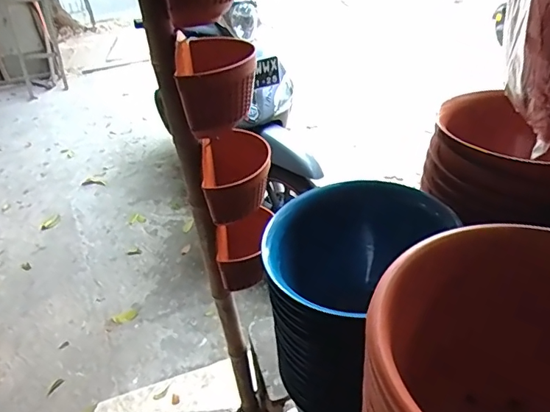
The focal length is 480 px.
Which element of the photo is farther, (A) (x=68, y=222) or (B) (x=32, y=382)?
(A) (x=68, y=222)

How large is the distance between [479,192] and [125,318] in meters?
1.469

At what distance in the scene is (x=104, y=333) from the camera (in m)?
1.817

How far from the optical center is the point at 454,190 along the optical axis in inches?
33.56

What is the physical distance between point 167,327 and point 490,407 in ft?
4.653

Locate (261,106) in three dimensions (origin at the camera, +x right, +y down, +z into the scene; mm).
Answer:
(-49, -352, 1695)

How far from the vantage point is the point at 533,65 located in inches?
21.01

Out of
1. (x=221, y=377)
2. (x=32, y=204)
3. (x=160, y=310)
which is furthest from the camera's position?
(x=32, y=204)

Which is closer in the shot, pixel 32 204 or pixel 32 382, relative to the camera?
pixel 32 382

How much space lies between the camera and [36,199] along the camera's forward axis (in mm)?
2617

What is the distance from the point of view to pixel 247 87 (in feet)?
2.512

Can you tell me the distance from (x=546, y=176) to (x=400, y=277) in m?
0.478

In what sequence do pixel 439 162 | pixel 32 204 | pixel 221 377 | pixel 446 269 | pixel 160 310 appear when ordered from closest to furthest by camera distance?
1. pixel 446 269
2. pixel 439 162
3. pixel 221 377
4. pixel 160 310
5. pixel 32 204

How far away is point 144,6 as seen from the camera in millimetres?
726

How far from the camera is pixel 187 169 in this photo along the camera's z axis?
869mm

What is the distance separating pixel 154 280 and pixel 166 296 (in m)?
0.109

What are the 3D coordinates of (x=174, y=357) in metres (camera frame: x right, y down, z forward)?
(-0.356, 0.541, 1.708)

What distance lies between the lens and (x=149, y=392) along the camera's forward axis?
1579 mm

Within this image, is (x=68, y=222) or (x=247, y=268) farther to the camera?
(x=68, y=222)

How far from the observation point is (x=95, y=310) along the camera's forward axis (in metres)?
1.906

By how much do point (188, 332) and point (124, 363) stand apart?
24.1 cm

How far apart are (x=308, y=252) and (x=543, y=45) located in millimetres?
440

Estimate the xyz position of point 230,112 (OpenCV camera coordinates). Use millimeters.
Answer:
(-71, -149, 769)
